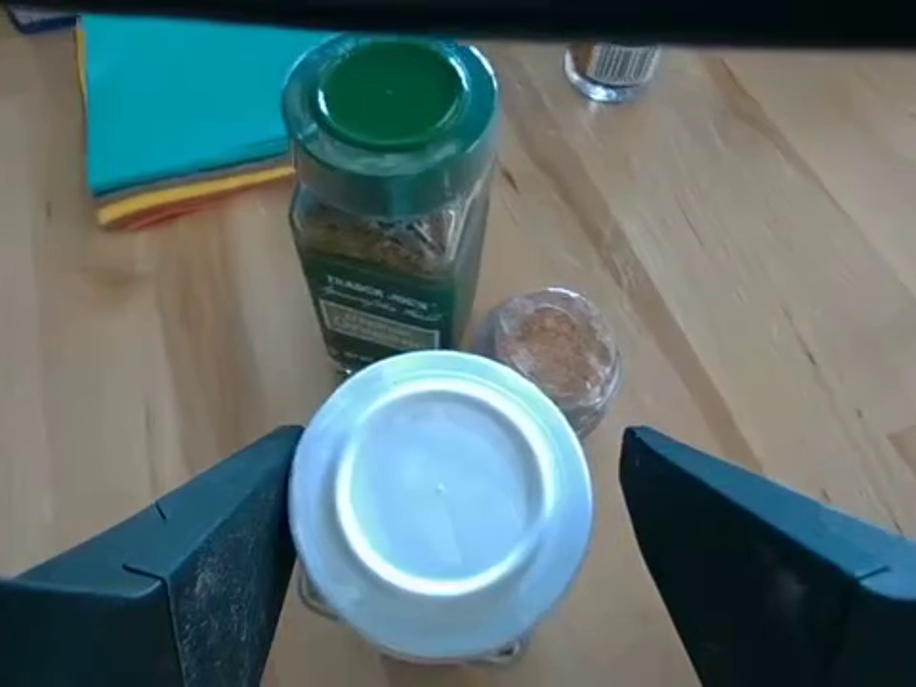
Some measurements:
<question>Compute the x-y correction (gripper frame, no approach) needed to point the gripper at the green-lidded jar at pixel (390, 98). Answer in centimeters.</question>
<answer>1.5 cm to the left and 5.9 cm up</answer>
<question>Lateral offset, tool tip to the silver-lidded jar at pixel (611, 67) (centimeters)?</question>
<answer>7.4 cm to the right</answer>
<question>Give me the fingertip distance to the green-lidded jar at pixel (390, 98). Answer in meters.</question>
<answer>0.073 m</answer>
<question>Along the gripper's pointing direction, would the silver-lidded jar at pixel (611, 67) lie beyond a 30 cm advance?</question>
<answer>no</answer>
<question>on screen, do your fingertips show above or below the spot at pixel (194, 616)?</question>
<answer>above</answer>
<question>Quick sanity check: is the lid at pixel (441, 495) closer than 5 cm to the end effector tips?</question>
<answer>yes</answer>
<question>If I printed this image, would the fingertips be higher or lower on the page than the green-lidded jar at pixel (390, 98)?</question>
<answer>lower</answer>
